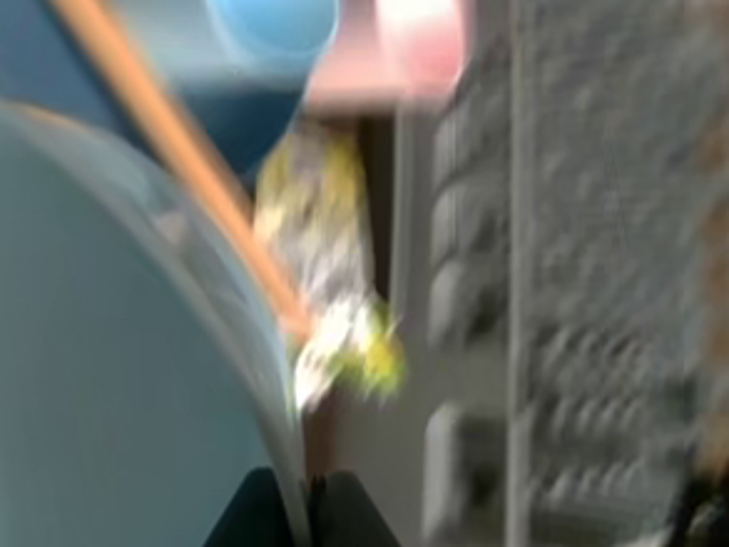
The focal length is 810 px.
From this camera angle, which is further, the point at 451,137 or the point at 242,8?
the point at 451,137

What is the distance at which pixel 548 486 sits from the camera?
0.610 metres

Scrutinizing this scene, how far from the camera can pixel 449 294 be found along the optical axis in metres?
0.410

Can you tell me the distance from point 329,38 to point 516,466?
21.3cm

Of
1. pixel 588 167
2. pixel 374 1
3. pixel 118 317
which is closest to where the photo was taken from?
pixel 118 317

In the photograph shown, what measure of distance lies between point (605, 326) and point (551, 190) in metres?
0.153

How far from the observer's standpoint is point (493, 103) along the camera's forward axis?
1.356 feet

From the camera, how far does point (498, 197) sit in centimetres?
40.7

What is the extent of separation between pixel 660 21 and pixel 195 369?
704 mm

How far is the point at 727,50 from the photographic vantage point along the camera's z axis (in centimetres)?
80.2

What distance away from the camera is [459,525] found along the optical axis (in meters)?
0.397

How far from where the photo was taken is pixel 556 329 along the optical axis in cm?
62.7

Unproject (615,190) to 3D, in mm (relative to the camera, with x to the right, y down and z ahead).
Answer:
(211, -72, 704)

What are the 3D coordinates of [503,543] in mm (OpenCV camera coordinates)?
(62, 122, 381)

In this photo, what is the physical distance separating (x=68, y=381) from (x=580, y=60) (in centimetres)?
57.8

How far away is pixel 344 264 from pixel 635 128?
18.66 inches

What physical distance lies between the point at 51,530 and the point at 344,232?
22.3 centimetres

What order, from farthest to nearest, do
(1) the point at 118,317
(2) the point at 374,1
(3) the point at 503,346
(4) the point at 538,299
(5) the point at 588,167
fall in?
(5) the point at 588,167, (4) the point at 538,299, (3) the point at 503,346, (2) the point at 374,1, (1) the point at 118,317

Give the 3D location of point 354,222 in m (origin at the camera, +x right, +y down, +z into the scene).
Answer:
(-0.005, -0.022, 0.354)

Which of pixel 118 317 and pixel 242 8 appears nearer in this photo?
pixel 118 317

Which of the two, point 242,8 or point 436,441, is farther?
point 436,441

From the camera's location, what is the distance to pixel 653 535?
2.432ft

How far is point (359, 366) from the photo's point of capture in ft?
1.101
